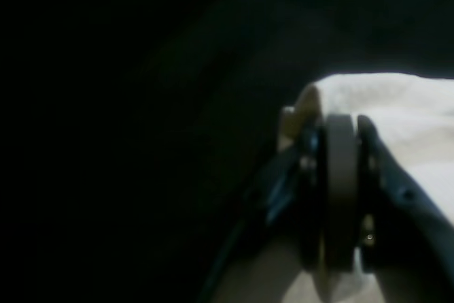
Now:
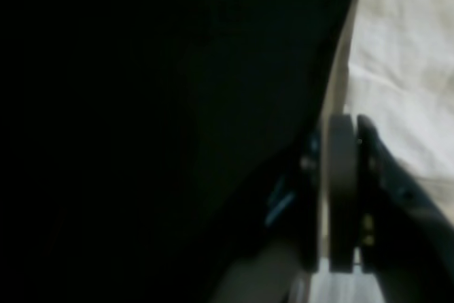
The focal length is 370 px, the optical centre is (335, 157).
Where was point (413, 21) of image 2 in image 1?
hidden
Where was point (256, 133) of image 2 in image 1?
out of view
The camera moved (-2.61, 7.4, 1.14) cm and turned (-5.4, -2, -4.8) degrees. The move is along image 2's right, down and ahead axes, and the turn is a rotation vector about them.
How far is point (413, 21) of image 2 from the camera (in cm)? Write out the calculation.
In image 1: hidden, so can't triangulate
Depth by eye ≈ 18.7 cm
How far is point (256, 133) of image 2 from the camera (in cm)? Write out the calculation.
In image 1: out of view, so can't triangulate
Depth by eye ≈ 17.7 cm
